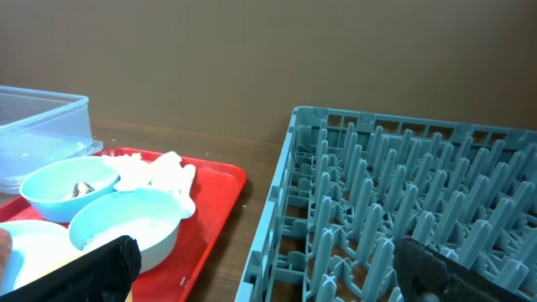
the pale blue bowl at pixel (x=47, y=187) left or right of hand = left
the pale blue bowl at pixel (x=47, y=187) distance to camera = 38 cm
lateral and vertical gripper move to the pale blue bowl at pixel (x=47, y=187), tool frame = 31 cm left, then 14 cm down
